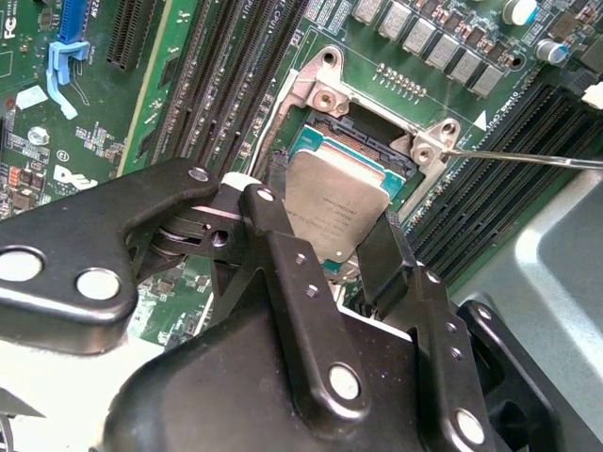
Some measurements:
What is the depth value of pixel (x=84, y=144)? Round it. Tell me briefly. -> Relative to the camera, pixel (x=84, y=144) sits at a depth of 0.16 meters.
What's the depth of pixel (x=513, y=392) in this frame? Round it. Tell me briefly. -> The depth of pixel (x=513, y=392) is 0.10 meters.
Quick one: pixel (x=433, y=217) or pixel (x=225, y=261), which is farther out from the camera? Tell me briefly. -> Comparing how far pixel (x=225, y=261) and pixel (x=433, y=217) are from the camera, the farther is pixel (x=433, y=217).
